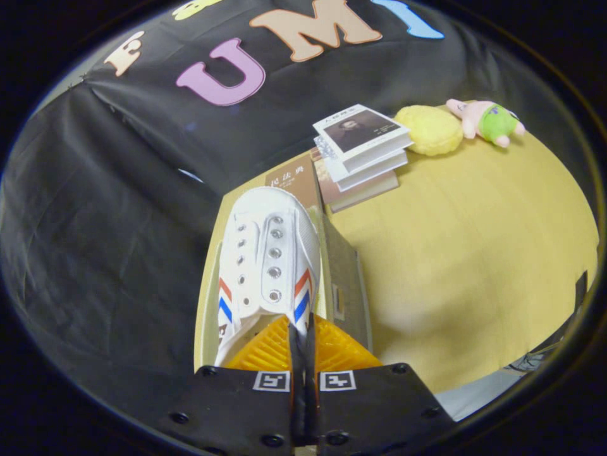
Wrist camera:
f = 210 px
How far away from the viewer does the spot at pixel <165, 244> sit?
73.8 centimeters

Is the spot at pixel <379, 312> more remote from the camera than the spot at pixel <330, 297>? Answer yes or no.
yes

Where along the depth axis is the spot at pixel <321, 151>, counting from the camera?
51.6 centimeters

